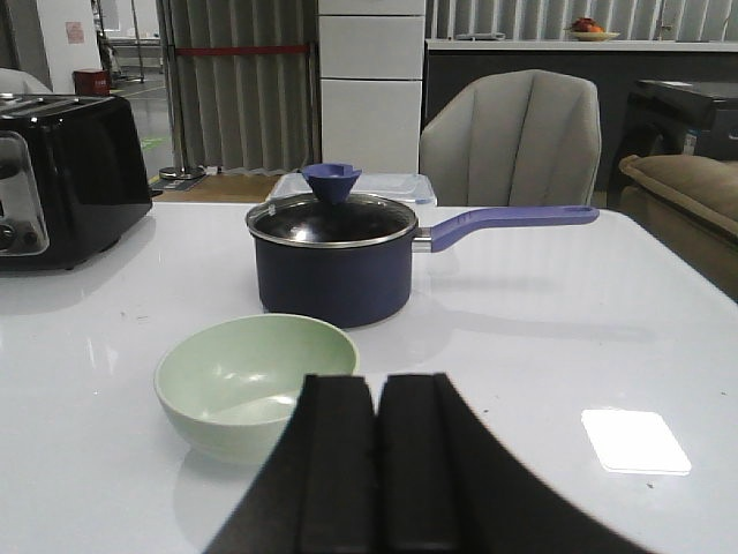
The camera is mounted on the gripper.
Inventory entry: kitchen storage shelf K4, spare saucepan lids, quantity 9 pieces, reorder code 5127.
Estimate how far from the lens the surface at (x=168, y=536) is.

32.5 cm

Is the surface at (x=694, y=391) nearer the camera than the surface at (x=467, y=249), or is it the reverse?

The surface at (x=694, y=391)

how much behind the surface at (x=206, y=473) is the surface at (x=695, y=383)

9.3 cm

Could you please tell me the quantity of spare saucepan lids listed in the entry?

9 pieces

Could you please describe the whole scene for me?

A white table holds a pale green bowl, a dark blue saucepan with a purple-blue handle, a clear plastic container and a black toaster-like appliance. Dark gripper fingers reach in from the bottom edge. Behind the table are a beige chair, white drawers, grey curtains and a dark counter.

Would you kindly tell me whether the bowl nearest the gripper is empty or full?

It is empty.

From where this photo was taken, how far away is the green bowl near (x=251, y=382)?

46.2 cm

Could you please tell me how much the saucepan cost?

The photo can't show its price.

